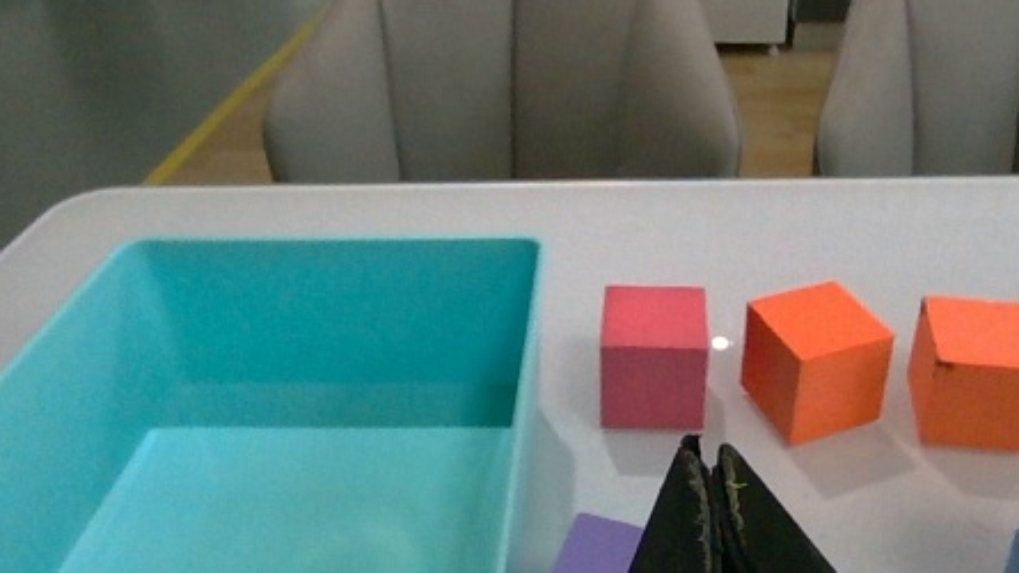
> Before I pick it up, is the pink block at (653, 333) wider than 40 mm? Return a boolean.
true
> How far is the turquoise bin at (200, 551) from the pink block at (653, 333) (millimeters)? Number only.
252
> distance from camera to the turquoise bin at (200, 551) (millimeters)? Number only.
446
